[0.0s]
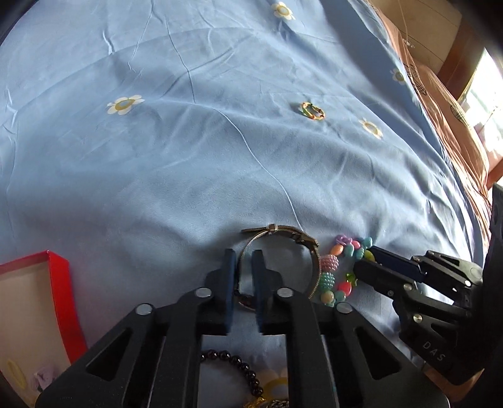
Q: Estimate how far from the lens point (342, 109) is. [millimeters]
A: 240 millimeters
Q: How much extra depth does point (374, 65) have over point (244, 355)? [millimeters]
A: 191 millimeters
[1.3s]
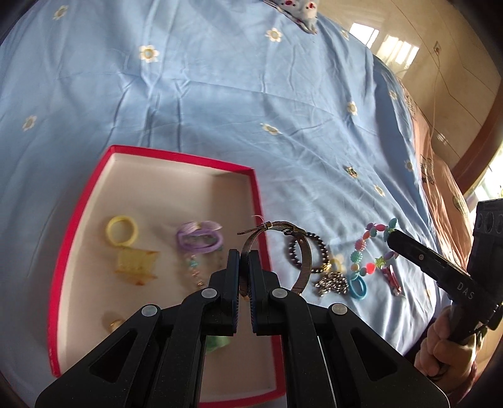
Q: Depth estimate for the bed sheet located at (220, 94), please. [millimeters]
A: 386 millimeters
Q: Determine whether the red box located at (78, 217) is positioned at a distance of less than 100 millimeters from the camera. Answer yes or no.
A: no
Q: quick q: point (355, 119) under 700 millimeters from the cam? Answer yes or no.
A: yes
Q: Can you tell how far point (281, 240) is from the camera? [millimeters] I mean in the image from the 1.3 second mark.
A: 249 millimeters
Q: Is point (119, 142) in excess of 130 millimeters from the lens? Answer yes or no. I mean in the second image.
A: yes
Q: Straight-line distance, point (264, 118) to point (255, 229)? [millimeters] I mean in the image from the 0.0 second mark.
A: 119 millimeters
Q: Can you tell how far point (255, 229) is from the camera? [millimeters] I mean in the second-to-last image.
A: 127 millimeters
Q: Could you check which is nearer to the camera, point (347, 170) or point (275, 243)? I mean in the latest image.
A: point (275, 243)
